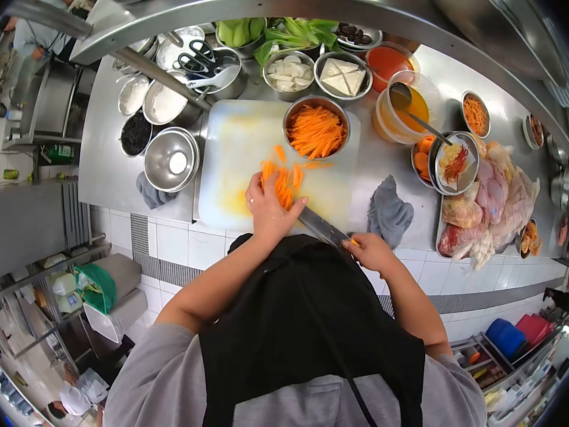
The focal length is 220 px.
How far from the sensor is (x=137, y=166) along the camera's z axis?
23.28 inches

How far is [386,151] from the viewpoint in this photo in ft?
1.742

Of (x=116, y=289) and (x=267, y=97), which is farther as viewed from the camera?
(x=116, y=289)

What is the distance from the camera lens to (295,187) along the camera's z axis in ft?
1.736

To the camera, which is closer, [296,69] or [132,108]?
[296,69]

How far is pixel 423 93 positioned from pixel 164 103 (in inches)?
27.60

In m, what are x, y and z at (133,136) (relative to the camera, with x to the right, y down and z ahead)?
(-0.428, -0.220, 0.488)

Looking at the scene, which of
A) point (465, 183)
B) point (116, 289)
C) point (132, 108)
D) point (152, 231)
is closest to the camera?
point (465, 183)

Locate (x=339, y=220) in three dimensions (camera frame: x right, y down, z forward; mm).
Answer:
(139, 18, 547)

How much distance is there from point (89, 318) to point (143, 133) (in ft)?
5.800

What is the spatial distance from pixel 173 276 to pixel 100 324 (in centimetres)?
87.4

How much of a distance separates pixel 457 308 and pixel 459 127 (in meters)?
1.955

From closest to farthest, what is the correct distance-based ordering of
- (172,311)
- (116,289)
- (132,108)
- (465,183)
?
(172,311), (465,183), (132,108), (116,289)

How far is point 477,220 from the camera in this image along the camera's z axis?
0.438m

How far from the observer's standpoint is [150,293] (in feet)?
5.294

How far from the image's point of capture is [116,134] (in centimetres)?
57.0

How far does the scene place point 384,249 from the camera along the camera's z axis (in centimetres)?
47.3

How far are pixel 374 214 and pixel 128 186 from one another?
30.88 inches

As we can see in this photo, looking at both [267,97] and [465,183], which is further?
[267,97]

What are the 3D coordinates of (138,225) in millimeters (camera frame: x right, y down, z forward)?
(-1202, 106, 1514)

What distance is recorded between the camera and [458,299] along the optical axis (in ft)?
4.942

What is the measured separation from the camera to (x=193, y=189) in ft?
1.959

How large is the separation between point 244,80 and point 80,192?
0.851m
